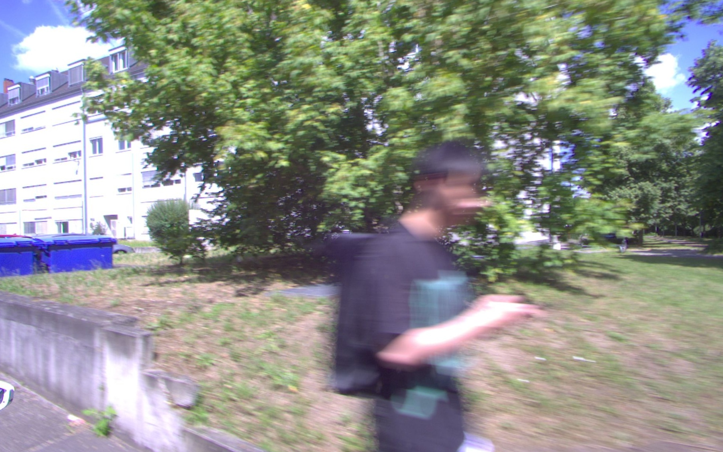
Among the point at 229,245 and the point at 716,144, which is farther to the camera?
the point at 716,144

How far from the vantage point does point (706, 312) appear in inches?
174

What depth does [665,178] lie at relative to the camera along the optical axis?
31.2 metres

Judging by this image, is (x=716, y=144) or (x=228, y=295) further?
(x=716, y=144)

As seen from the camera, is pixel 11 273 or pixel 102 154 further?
pixel 102 154

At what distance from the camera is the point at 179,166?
22.3 ft

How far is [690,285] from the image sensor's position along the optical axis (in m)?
6.02

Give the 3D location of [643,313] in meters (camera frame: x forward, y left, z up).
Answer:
(4.17, -3.00, -0.89)

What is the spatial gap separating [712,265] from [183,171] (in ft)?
63.8

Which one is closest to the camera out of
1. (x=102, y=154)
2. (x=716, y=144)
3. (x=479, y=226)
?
(x=479, y=226)

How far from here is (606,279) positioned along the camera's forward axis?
6102mm

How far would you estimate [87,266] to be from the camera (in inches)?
303

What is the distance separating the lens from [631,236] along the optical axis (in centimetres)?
426

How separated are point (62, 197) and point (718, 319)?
1628 inches

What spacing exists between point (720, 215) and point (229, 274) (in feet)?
186

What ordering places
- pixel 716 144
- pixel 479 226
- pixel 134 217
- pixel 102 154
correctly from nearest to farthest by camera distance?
pixel 479 226, pixel 716 144, pixel 134 217, pixel 102 154

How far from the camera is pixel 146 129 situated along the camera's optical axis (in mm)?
5379

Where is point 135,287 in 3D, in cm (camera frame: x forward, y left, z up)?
(487, 283, -74)

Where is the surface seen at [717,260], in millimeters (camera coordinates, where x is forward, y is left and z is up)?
(17713, -16067, -1527)

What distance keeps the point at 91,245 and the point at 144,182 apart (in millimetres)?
23255

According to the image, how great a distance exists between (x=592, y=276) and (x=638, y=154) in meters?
1.91

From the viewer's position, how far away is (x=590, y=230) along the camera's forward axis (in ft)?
15.2

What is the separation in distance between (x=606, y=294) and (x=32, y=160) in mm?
45262
